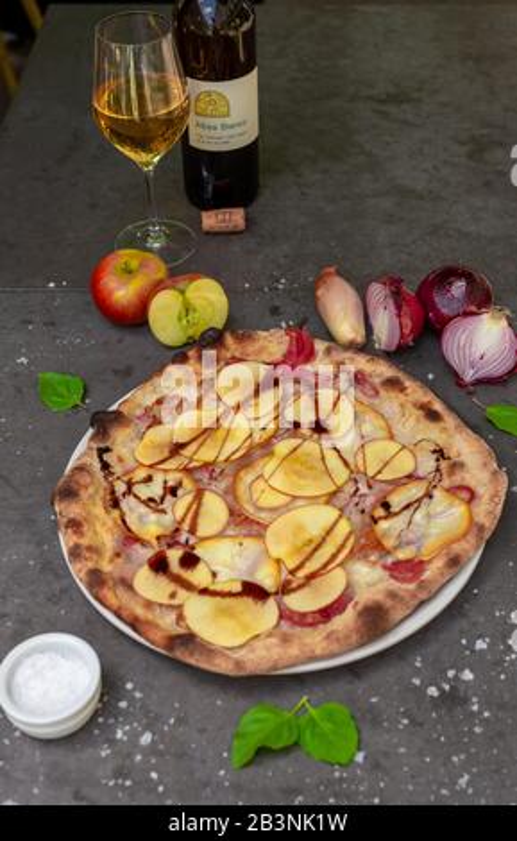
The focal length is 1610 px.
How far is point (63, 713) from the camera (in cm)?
108.9
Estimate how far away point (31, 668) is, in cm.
111.5
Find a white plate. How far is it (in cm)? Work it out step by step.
Pixel: (313, 664)
Opposite edges: (63, 553), (424, 625)
Size in pixels = √((424 − 63)² + (625 − 553)²) = 368 px
True size ≈ 26.3 cm
Distance from the camera = focal length × true size / size in pixels = 1610 × 26.3 / 368 = 115.1 cm
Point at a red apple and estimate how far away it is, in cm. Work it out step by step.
Pixel: (126, 285)
Opposite edges: (106, 317), (147, 251)
Size in pixels = √((147 − 106)² + (317 − 251)²) = 78 px
True size ≈ 6.8 cm
Distance from the camera = focal length × true size / size in pixels = 1610 × 6.8 / 78 = 140.4 cm
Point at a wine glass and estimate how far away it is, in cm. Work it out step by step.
Pixel: (142, 115)
Opposite edges: (129, 13), (167, 263)
Size in pixels = √((167 − 129)² + (263 − 13)²) = 253 px
True size ≈ 21.5 cm
Distance from the camera = focal length × true size / size in pixels = 1610 × 21.5 / 253 = 136.8 cm
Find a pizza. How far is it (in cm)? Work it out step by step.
Pixel: (276, 501)
Opposite edges: (61, 534), (501, 473)
Size in pixels = √((501 − 61)² + (534 − 473)²) = 444 px
True size ≈ 33.5 cm
Distance from the camera = focal length × true size / size in pixels = 1610 × 33.5 / 444 = 121.5 cm
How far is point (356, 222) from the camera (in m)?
1.56
